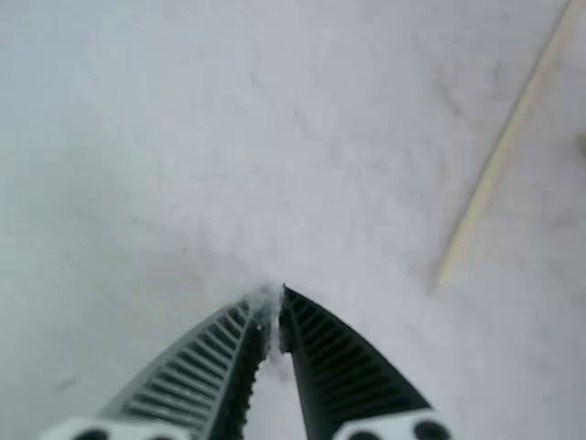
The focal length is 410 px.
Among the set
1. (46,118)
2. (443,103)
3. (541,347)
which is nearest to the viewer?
(541,347)

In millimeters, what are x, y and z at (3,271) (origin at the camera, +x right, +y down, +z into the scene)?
(-147, 26, 210)

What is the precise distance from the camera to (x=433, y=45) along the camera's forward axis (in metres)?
0.181

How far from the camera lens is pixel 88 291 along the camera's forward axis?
0.647ft

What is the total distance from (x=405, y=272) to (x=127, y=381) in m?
0.131

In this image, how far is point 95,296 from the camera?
7.71 inches

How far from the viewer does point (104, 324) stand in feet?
0.631

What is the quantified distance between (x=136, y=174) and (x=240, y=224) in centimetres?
6.0

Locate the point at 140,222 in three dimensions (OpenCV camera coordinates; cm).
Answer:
(-7.3, 0.1, 19.7)

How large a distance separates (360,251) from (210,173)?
3.09 inches

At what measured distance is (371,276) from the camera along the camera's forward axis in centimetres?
17.1

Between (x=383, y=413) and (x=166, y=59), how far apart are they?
0.635 ft

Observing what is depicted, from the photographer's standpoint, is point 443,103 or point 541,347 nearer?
point 541,347

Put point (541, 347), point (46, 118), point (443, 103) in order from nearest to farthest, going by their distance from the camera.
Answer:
point (541, 347) < point (443, 103) < point (46, 118)

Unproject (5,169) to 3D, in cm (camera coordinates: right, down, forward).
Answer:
(-15.3, -2.7, 22.0)

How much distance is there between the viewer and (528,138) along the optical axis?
16.6 cm

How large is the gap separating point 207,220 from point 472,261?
0.377 feet

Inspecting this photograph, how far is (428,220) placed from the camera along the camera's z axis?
0.170 m

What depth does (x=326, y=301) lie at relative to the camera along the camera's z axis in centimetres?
17.3

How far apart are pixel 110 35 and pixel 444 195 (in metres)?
0.188

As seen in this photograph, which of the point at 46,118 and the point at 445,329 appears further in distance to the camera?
the point at 46,118

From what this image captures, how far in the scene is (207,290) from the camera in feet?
0.606
